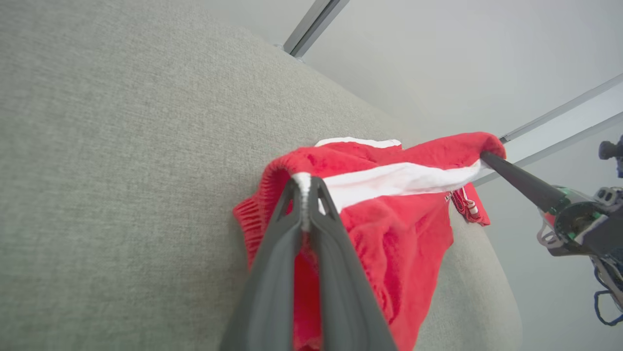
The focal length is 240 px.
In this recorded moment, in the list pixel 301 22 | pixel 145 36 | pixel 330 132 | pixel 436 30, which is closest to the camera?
pixel 145 36

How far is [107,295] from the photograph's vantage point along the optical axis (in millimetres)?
97

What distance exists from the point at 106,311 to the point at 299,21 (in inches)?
25.07

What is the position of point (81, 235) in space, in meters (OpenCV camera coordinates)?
(-0.102, 0.031, 0.101)

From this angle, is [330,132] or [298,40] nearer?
[330,132]

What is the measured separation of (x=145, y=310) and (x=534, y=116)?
1.473 metres

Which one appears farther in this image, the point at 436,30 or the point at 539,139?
the point at 539,139

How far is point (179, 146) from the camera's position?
151 mm

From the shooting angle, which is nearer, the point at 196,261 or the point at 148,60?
the point at 196,261

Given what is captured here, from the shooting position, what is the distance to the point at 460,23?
642 millimetres

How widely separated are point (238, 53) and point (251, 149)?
0.128m

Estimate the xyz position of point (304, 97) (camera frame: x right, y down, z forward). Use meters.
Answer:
(-0.008, -0.081, 0.288)

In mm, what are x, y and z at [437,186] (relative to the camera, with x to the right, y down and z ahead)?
(113, 19, 212)

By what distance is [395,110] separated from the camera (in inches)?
35.10

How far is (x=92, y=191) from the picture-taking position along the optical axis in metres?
0.111

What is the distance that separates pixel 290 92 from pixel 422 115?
2.703 ft

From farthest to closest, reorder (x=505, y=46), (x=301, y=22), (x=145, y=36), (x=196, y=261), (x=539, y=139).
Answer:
(x=539, y=139)
(x=505, y=46)
(x=301, y=22)
(x=145, y=36)
(x=196, y=261)

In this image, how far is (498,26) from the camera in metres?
0.664

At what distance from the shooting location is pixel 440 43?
687mm

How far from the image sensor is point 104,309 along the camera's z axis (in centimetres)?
9.5

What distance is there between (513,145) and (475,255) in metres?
0.975

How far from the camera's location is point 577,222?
0.213m

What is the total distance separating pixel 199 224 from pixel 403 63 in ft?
2.527
